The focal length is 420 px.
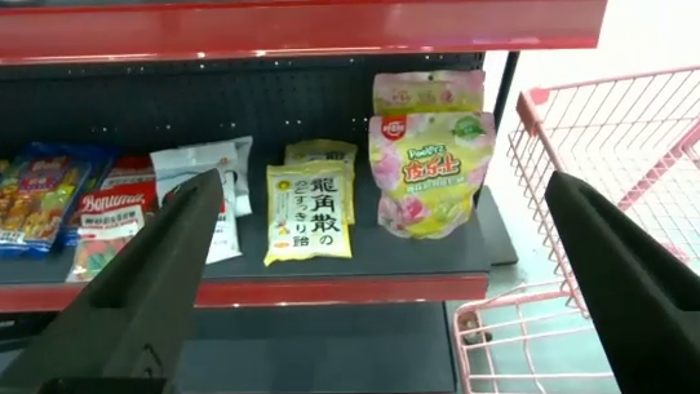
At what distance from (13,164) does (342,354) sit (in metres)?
0.732

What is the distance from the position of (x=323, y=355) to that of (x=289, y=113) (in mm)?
532

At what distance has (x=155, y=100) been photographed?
73.7cm

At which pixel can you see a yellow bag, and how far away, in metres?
(308, 212), 0.677 metres

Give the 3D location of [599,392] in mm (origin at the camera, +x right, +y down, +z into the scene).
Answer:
(566, 442, 962)

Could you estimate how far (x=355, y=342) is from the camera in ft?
3.132

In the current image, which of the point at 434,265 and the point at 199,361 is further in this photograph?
the point at 199,361

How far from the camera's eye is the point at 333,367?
3.027 feet

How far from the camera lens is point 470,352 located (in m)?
1.008

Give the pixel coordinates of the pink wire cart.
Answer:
[642,83]

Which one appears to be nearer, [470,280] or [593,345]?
[470,280]

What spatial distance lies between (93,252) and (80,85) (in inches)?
11.26

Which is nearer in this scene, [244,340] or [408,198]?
[408,198]

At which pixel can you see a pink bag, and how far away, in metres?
(433, 154), 0.586 metres

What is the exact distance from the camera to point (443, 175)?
0.599 meters

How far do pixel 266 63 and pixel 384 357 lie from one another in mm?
649

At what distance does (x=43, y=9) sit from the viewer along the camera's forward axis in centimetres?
31.7

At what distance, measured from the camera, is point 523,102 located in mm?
572

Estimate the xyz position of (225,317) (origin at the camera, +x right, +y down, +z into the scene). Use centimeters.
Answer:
(-29.2, 28.4, 100.7)

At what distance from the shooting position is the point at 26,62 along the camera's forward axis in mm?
334
